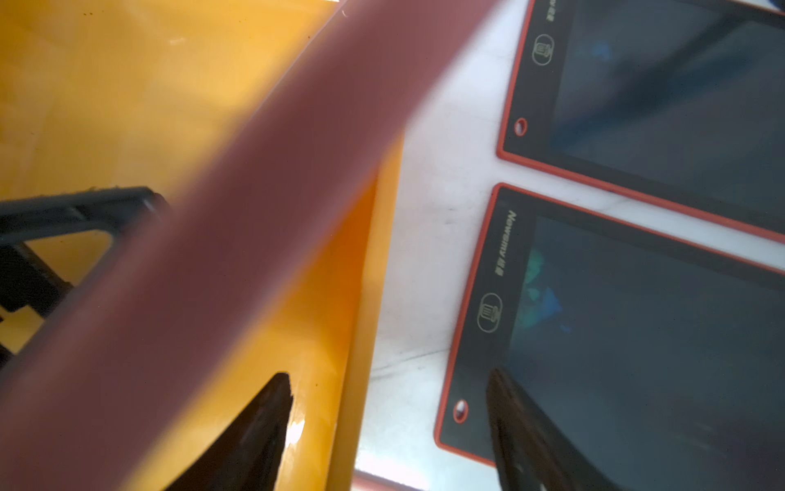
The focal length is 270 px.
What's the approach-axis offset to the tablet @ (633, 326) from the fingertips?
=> 5.7 centimetres
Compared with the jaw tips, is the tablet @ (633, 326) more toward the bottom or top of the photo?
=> top
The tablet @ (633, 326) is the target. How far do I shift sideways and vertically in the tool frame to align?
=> right by 14.1 centimetres and down by 2.5 centimetres
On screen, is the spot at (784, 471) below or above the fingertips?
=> below
